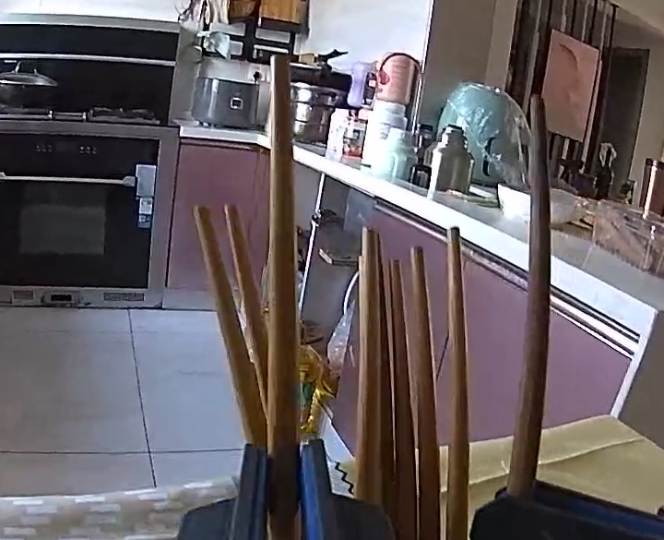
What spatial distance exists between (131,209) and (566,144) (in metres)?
2.95

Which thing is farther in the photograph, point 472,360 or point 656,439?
point 472,360

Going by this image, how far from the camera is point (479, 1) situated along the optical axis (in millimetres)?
1784

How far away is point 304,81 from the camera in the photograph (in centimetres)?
206.4

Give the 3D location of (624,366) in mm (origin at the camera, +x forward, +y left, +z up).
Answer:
(686, -397, -121)

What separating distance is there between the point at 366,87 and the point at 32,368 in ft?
5.02

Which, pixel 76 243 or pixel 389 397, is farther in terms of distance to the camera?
pixel 76 243

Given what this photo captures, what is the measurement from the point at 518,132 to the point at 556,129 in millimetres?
2263

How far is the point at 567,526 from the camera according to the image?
0.359ft

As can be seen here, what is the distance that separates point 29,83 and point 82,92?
285 mm

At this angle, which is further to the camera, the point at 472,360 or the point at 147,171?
the point at 147,171

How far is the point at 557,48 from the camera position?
11.322 ft

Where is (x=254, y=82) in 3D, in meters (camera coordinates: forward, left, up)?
(2.746, 0.378, 0.949)

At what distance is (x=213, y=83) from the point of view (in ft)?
7.86

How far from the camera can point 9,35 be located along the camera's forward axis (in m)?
2.16

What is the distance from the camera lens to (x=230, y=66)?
8.818 ft

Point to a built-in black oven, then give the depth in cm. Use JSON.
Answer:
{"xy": [69, 211], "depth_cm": 213.8}

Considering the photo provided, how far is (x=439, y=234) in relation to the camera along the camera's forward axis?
3.678 feet

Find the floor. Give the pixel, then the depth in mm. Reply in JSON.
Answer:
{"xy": [55, 382], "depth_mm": 1692}
